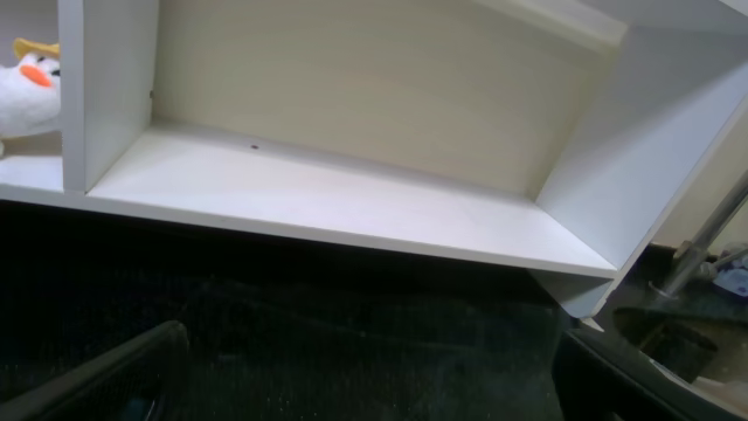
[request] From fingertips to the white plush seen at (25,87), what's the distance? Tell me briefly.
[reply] The distance separating the white plush seen at (25,87) from the fingertips is 12.0 inches.
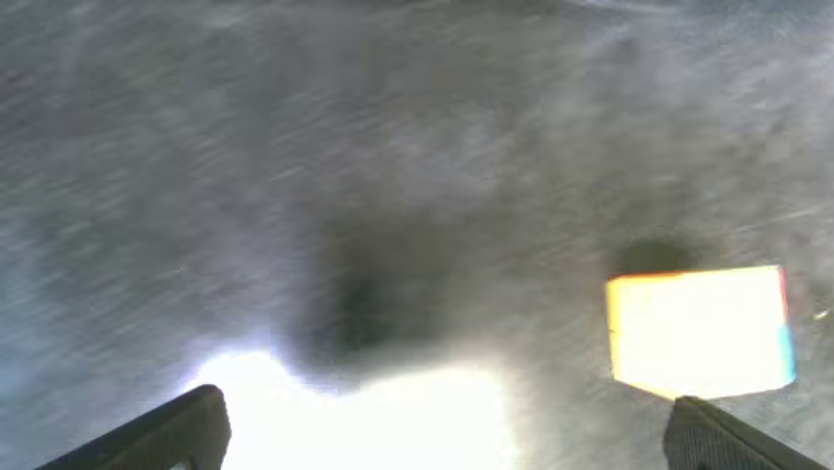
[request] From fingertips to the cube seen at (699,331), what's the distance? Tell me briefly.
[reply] The distance separating the cube seen at (699,331) from the fingertips is 5.3 inches.
